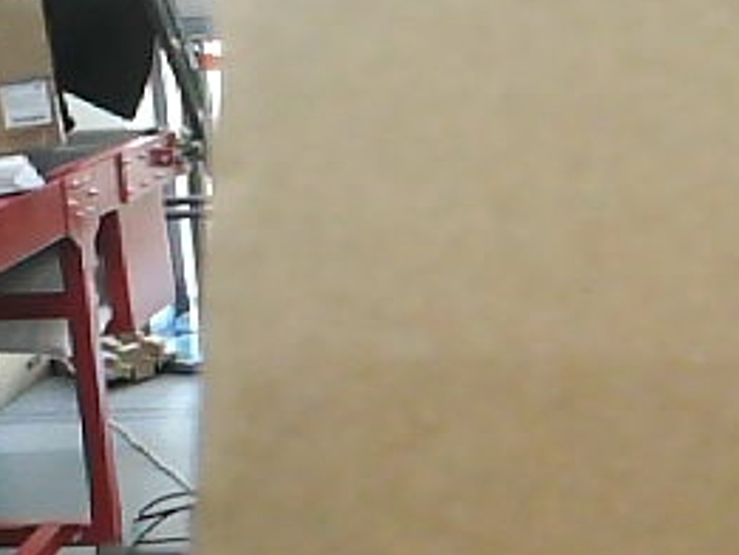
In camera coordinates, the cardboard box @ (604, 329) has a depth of 7.7cm.
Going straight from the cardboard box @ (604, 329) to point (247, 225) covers 2.1cm.
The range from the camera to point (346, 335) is 7.9cm.
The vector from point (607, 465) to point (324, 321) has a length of 1.8cm.
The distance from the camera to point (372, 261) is 7.9cm.
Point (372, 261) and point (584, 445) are 1.6cm apart.
